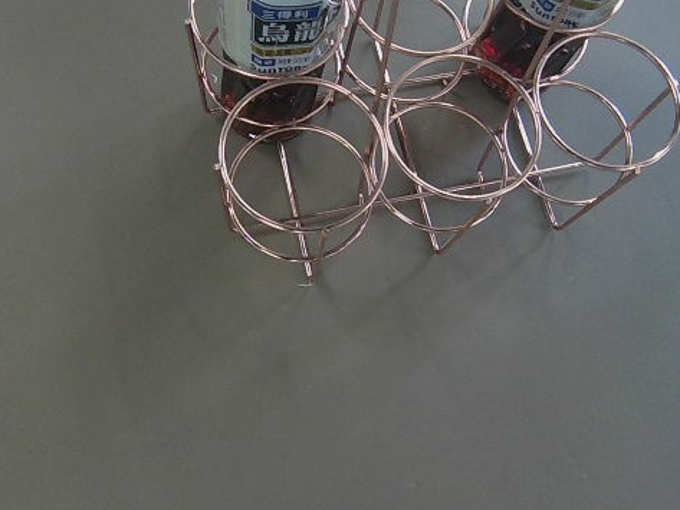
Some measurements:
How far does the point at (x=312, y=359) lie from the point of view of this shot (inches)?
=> 16.7
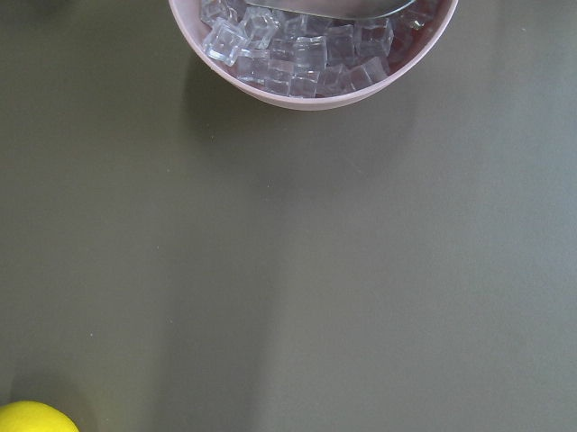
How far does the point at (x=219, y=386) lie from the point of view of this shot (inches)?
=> 14.0
